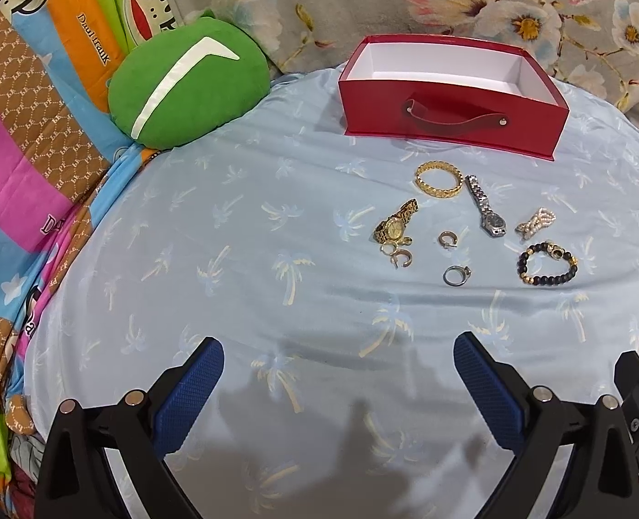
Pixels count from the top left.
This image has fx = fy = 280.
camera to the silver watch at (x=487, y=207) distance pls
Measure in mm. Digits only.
259
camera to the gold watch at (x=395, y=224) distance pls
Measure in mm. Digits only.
255
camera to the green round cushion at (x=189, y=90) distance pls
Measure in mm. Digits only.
441
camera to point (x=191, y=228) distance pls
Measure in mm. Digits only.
326
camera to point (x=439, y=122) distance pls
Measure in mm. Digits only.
325
